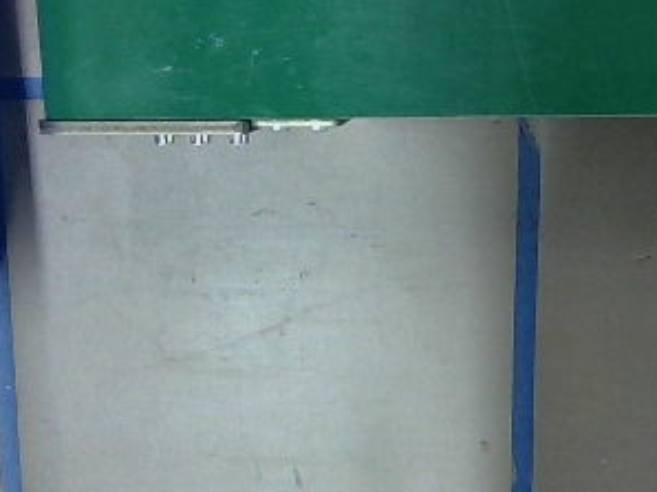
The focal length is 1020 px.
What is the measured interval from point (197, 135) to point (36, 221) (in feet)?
0.400

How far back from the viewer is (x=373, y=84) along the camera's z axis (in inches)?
14.83

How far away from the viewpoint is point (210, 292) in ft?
1.558

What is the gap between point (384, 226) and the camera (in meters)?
0.458

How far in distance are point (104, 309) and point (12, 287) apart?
1.70 inches

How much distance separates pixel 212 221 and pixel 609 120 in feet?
0.598

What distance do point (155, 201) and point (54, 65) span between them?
0.095m

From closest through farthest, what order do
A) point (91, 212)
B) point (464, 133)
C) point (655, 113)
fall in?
point (655, 113) < point (464, 133) < point (91, 212)

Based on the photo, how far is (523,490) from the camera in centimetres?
47.3

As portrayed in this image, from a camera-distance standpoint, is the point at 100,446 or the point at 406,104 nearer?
the point at 406,104

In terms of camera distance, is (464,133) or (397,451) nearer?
(464,133)

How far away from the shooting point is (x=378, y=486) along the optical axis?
1.584ft

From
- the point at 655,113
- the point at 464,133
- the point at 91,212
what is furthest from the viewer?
the point at 91,212

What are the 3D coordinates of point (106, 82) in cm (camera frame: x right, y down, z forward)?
(-8.2, -6.1, 39.0)

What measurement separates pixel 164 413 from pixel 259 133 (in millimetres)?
139

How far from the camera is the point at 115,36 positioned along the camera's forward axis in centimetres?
38.6

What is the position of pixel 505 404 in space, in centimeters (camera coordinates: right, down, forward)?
(8.1, 7.3, 46.7)

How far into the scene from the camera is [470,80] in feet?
1.218

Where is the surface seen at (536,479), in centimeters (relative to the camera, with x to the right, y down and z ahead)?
(9.7, 10.9, 47.2)

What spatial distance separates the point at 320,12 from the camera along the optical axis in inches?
14.73

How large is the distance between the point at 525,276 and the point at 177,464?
0.186 metres

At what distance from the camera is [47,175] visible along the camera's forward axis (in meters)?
0.474

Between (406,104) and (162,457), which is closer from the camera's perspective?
(406,104)
